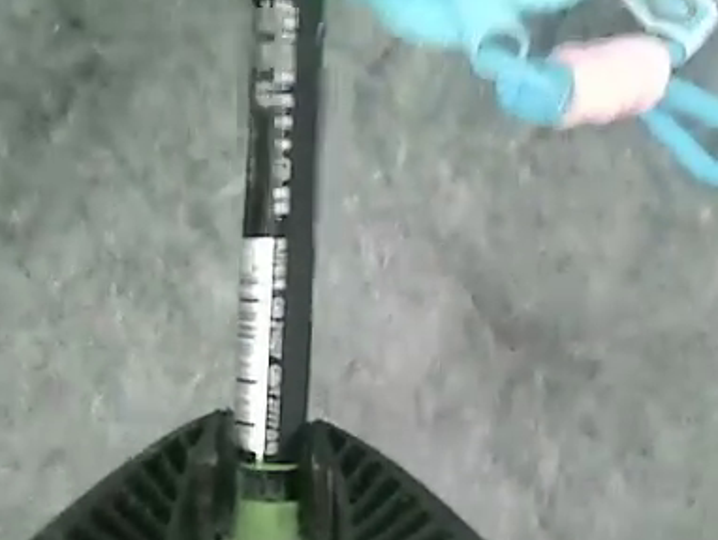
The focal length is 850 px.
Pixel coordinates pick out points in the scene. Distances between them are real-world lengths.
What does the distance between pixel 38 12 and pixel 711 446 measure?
0.720ft

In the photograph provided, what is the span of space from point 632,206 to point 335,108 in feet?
0.281

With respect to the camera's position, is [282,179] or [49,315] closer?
[282,179]

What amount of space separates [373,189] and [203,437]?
0.387 feet

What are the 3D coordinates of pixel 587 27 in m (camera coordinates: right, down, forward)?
(0.060, -0.064, 0.230)

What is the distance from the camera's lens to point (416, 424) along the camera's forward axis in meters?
0.239

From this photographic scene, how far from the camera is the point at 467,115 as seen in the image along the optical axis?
0.229 m

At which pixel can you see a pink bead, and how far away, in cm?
(594,81), 22.5 cm

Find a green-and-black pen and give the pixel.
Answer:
(277,234)

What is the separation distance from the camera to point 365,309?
0.233 meters

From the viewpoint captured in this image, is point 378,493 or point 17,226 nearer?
point 378,493

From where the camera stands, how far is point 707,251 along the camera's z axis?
0.240 m

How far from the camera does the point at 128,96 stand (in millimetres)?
221

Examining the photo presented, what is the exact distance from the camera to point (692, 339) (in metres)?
0.243

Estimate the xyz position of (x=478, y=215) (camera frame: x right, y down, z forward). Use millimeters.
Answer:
(32, -15, 233)

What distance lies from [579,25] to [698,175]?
5.2 cm

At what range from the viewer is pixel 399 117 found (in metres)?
0.227

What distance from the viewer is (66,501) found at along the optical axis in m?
0.233
